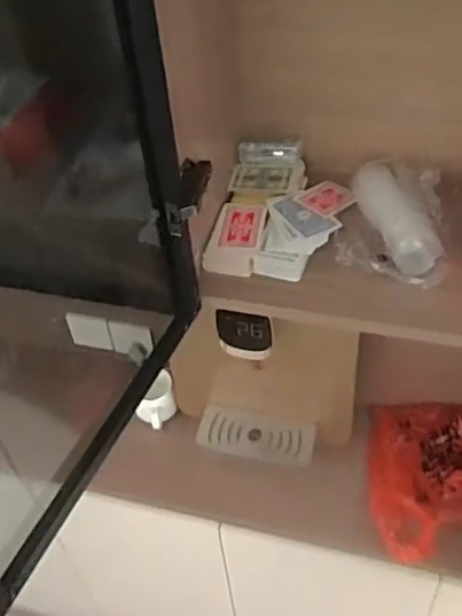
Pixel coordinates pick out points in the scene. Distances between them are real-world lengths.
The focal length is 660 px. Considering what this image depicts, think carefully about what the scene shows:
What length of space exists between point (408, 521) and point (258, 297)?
0.51 metres

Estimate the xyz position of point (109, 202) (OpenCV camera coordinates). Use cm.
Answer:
(-15.9, -14.1, 85.5)

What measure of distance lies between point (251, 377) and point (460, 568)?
44.0 centimetres

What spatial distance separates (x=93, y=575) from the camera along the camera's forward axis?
1.53m

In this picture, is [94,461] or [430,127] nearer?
[94,461]

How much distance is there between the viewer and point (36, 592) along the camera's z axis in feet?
4.90

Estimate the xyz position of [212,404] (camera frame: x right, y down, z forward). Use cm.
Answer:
(-3.2, 16.2, 118.6)

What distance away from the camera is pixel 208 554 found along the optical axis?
1.60 m

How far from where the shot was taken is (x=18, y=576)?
571 millimetres

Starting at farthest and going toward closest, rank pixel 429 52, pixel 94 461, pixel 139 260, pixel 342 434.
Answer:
pixel 342 434 > pixel 139 260 > pixel 429 52 > pixel 94 461

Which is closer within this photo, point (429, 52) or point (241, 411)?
point (429, 52)

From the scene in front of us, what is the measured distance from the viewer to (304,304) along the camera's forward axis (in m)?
0.76

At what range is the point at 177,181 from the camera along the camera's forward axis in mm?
632

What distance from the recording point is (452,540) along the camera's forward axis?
1033 mm

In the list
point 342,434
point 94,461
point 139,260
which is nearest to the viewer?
point 94,461

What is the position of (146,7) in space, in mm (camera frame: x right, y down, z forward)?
(-67, -239, 500)

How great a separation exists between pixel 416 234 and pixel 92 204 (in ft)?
1.33

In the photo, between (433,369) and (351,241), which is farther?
(433,369)

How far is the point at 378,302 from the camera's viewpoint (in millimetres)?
734

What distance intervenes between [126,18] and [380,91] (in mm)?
427

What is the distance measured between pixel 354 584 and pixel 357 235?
1010 mm

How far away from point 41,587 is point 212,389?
0.64 metres

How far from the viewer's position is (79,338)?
1.29m
